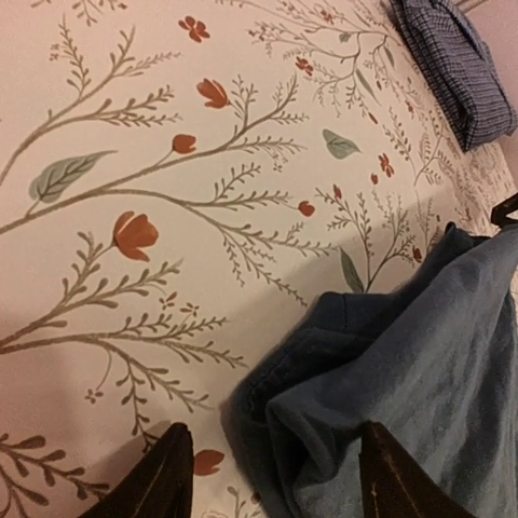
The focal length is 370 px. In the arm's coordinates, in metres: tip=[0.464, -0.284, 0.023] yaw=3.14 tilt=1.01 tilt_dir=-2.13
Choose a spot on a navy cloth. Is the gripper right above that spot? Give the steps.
Navy cloth: pixel (424, 358)
Spot straight below the gripper: (232, 431)
Error right in the image ≈ 0.061 m
Error up in the image ≈ 0.023 m
Image right, in the arm's axes = (cos(yaw), sin(yaw)) = (cos(3.14), sin(3.14)) = (-1.000, 0.002)
Image up, in the arm's axes = (-sin(yaw), cos(yaw)) = (-0.002, -1.000)
Move = error right * image right + error up * image up = 0.061 * (-1.000, 0.002) + 0.023 * (-0.002, -1.000) = (-0.061, -0.023) m
Goal = tip + move = (0.464, -0.284) + (-0.061, -0.023) = (0.403, -0.307) m
Length of the move = sqrt((-0.061)^2 + (-0.023)^2) = 0.065 m
Lined up (within 0.02 m)? 0.065 >= 0.02, so no
